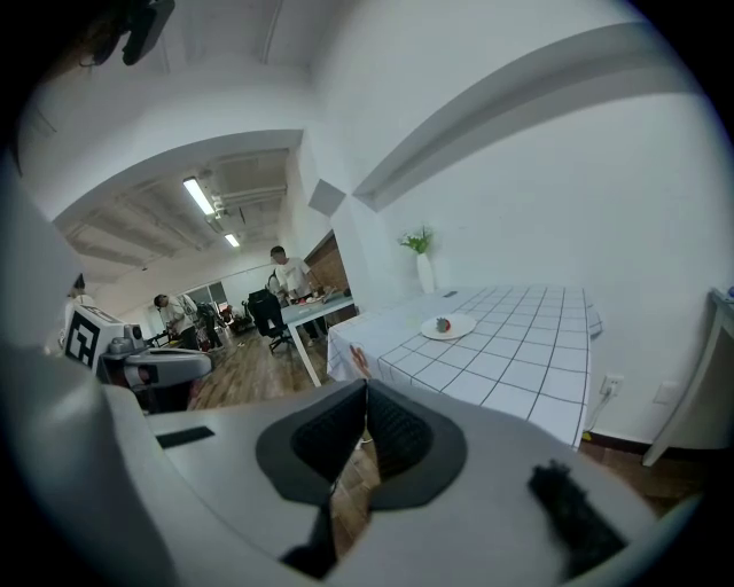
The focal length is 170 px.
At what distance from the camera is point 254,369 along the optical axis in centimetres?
218.8

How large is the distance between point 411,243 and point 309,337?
9.370 feet

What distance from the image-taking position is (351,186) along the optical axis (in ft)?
3.38

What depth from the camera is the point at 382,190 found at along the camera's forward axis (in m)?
1.03

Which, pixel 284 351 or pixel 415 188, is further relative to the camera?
pixel 284 351

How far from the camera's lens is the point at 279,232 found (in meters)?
4.88

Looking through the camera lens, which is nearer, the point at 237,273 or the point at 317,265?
the point at 317,265

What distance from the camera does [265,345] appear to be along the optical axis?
10.466 feet

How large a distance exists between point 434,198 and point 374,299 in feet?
2.34

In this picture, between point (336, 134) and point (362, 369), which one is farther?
point (336, 134)

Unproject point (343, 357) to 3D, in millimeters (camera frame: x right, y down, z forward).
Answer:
(-108, 272, 700)

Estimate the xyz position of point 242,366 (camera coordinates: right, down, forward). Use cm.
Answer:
(-210.6, 122.7, 238.2)

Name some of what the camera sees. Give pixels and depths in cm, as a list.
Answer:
- plate [446, 328]: 43.2 cm

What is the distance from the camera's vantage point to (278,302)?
244.5cm

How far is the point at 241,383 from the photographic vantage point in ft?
5.99

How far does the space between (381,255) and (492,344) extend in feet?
3.11

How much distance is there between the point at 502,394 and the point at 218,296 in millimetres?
6638

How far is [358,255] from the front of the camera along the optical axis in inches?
46.07
